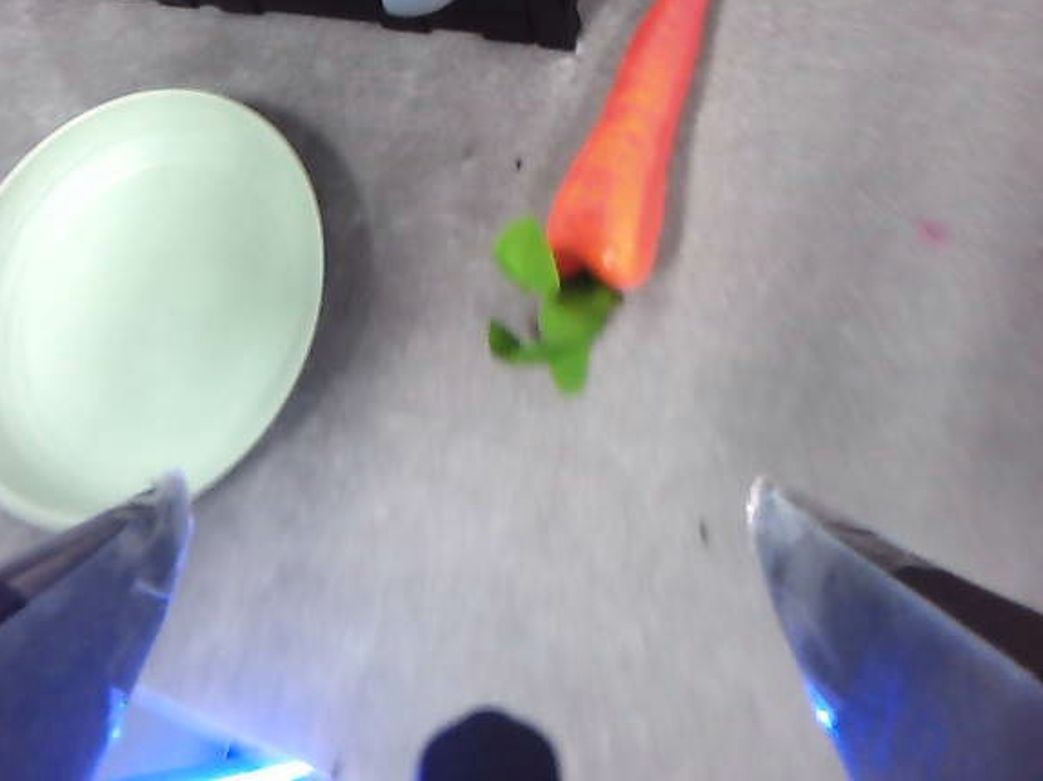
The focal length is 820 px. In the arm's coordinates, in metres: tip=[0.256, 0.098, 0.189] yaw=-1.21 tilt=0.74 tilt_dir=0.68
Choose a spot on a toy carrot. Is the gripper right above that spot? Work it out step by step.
Toy carrot: at (625, 164)
Where the gripper would land: (607, 567)
Gap right in the picture ≈ 0.018 m
Gap up in the picture ≈ 0.139 m
Picture right, in the arm's axes = (cos(yaw), sin(yaw)) = (cos(-1.21), sin(-1.21)) = (0.353, -0.936)
Picture up, in the arm's axes = (-sin(yaw), cos(yaw)) = (0.936, 0.353)
Move = gap right × picture right + gap up × picture up = 0.018 × (0.353, -0.936) + 0.139 × (0.936, 0.353) = (0.136, 0.032) m
New position = tip + move = (0.256, 0.098) + (0.136, 0.032) = (0.392, 0.130) m
Length of the move = √(0.136² + 0.032²) = 0.140 m
Lined up (within 0.02 m)? 0.140 ≥ 0.02, so no
